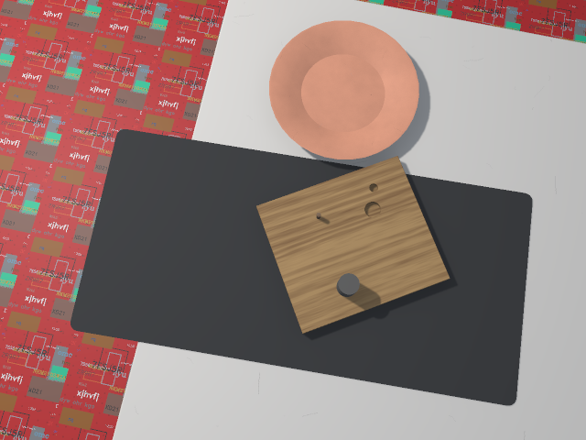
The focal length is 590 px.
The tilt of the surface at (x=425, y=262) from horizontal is 0 degrees.
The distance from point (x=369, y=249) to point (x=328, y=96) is 8.1 inches.
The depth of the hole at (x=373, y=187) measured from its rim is 0.2 inches.
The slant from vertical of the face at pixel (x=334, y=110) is 90 degrees.
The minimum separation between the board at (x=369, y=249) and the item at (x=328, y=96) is 0.5 inches.
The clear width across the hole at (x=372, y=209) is 0.8 inches.
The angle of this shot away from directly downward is 13 degrees.
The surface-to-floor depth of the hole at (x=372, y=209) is 0.2 inches.
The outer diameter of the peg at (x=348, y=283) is 0.9 inches.
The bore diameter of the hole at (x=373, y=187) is 0.4 inches.
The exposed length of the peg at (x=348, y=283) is 1.1 inches.
